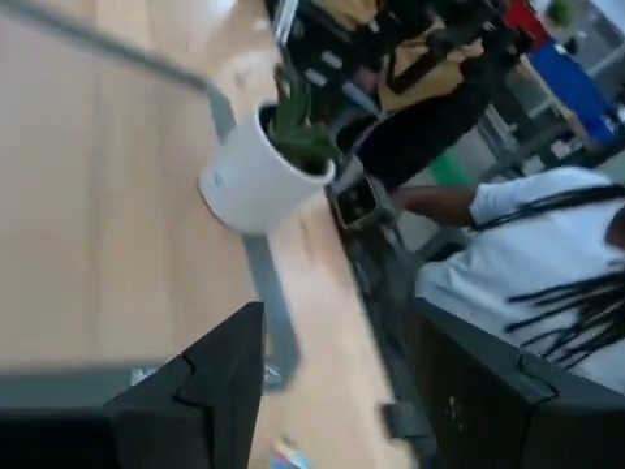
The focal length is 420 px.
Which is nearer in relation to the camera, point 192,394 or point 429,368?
point 192,394

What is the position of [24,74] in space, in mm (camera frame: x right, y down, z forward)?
(-190, -105, 268)

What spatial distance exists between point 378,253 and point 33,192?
0.303 meters

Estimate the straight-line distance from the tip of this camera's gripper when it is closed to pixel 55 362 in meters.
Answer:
0.155

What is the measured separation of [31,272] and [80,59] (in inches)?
7.46

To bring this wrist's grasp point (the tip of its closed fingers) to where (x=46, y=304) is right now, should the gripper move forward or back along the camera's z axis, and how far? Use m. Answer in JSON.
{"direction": "forward", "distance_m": 0.092}

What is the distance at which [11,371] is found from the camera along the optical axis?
176mm

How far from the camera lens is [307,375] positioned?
29.5 cm

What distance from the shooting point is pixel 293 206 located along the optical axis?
0.311 m

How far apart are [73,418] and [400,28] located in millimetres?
876

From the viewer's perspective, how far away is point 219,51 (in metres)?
0.468

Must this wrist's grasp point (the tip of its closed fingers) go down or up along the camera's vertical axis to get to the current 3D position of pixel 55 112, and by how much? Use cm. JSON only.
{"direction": "up", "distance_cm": 10.0}

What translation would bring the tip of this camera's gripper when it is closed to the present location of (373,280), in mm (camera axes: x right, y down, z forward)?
(53, 25, 306)

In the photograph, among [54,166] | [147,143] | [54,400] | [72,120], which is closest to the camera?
[54,400]

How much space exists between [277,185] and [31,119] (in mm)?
160

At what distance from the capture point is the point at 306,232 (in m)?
0.391

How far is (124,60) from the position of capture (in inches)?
13.63

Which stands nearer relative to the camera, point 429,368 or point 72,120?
point 429,368

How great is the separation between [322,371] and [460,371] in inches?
9.45

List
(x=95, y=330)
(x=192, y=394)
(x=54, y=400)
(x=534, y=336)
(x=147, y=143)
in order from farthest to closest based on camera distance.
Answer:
(x=534, y=336), (x=147, y=143), (x=95, y=330), (x=54, y=400), (x=192, y=394)

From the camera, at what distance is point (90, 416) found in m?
0.034

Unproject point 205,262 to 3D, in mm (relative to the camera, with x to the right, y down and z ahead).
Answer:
(-74, 19, 288)

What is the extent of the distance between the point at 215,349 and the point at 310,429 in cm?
22.2

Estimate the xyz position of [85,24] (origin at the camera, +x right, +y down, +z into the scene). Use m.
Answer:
(-0.187, -0.173, 0.337)

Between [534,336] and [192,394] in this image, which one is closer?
[192,394]

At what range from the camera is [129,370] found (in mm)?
212

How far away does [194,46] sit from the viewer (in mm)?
437
